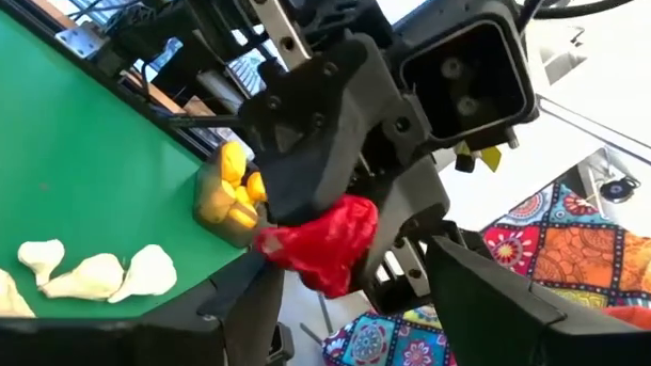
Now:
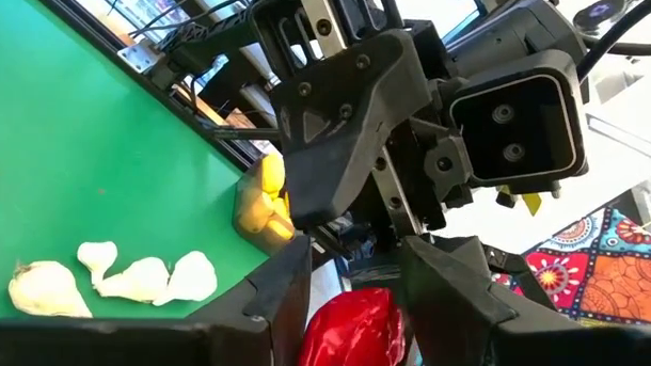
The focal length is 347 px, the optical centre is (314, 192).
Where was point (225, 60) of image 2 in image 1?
[179, 44]
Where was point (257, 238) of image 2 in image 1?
[219, 228]
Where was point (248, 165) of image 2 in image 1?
[207, 154]
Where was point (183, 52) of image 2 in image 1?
[129, 36]
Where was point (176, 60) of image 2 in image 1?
[123, 44]
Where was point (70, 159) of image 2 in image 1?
[6, 153]
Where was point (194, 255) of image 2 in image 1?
[151, 249]
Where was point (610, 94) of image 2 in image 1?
[558, 75]
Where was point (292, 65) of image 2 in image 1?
moved
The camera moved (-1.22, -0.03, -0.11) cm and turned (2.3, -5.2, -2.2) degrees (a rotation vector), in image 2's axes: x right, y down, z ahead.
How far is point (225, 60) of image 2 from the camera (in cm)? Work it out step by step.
In image 1: (179, 44)
Lens distortion: small
With the camera's turn undone = (179, 44) rotated by (-2.3, 5.2, 2.2) degrees = (221, 60)
Parallax in x = 221 − 225 = -4 px, too small to triangulate
Depth by eye ≈ 100.5 cm
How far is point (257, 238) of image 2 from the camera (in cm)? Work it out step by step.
In image 1: (219, 228)
Lens distortion: small
With the camera's turn undone = (219, 228) rotated by (-2.3, 5.2, 2.2) degrees = (250, 238)
Parallax in x = 250 − 257 = -7 px, too small to triangulate
Depth by eye ≈ 62.6 cm
